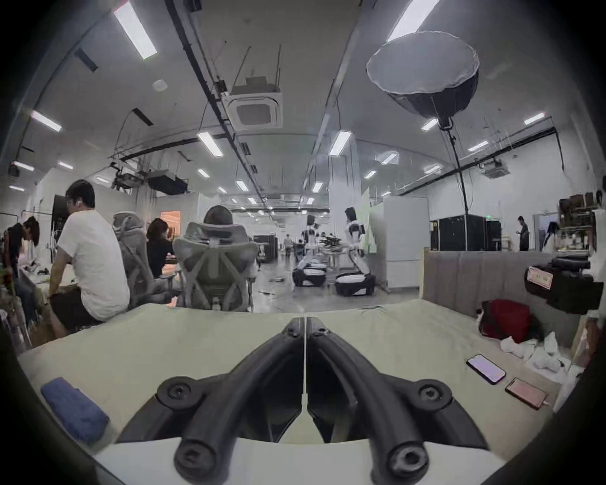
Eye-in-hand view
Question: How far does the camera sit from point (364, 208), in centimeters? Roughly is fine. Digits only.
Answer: 389

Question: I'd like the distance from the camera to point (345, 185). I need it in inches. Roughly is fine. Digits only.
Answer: 238

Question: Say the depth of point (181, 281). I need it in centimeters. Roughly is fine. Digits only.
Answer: 119

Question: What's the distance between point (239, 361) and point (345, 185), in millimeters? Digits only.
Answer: 6286

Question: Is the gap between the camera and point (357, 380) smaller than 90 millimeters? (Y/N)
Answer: Y

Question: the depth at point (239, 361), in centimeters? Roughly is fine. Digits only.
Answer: 51

